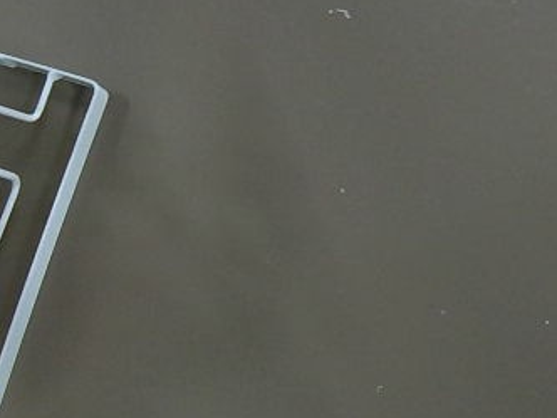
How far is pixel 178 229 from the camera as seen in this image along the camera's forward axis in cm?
39.2

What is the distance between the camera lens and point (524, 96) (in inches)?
14.80

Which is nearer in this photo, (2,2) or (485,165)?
(485,165)

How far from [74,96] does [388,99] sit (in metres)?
0.162

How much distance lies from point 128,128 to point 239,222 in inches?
3.01

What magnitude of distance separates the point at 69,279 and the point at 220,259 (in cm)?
7.7

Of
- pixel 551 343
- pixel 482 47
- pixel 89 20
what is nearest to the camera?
pixel 551 343

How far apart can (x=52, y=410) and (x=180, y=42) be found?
7.63 inches

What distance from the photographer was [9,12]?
16.66 inches

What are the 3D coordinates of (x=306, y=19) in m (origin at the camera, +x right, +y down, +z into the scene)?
(0.014, -0.097, 0.398)

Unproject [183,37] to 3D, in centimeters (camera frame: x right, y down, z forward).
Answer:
(-4.9, -8.9, 40.7)

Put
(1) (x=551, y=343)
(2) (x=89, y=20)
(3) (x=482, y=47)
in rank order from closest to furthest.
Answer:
(1) (x=551, y=343) < (3) (x=482, y=47) < (2) (x=89, y=20)

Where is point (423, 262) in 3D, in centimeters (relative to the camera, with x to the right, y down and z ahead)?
(7.0, 2.6, 37.2)

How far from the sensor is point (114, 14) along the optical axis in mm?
414

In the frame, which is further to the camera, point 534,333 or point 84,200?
point 84,200

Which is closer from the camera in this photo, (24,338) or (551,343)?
(551,343)

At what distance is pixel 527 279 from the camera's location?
0.363 meters

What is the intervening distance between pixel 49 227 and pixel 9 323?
0.052 m

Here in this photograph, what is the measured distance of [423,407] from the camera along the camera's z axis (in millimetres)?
362

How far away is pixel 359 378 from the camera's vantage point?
1.208ft

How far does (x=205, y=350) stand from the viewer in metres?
0.381

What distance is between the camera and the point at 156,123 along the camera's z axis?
40.2 centimetres

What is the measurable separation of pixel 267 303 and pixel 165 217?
67 mm
